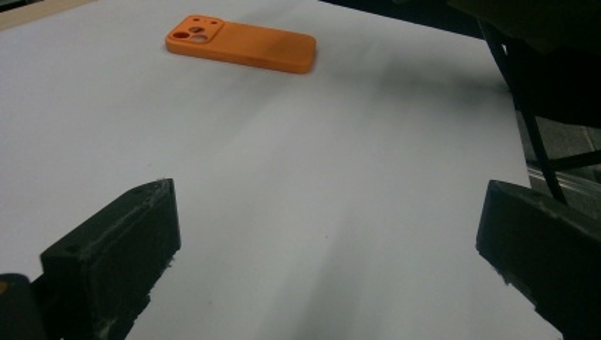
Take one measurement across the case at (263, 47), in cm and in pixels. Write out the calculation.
Actual size ~ 15.2 cm
Edge pixels: (170, 31), (316, 56)
Size in pixels = sqrt((316 - 170)**2 + (56 - 31)**2) = 148 px
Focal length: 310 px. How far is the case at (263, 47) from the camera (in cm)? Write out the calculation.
Depth = focal length * actual size / size in pixels = 310 * 15.2 / 148 = 31.8 cm
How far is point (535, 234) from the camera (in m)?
0.071
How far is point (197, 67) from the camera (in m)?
0.295
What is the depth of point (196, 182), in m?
0.202
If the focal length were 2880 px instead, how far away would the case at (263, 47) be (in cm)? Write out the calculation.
Depth = focal length * actual size / size in pixels = 2880 * 15.2 / 148 = 295.8 cm
